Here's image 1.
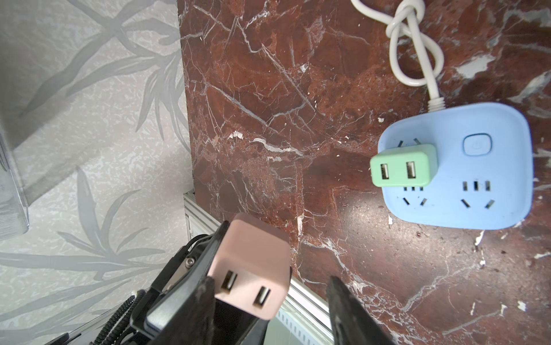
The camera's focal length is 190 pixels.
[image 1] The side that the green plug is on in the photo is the right.
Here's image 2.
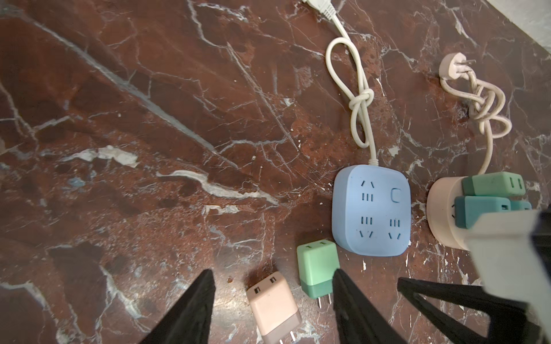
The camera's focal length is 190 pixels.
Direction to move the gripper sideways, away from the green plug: left.
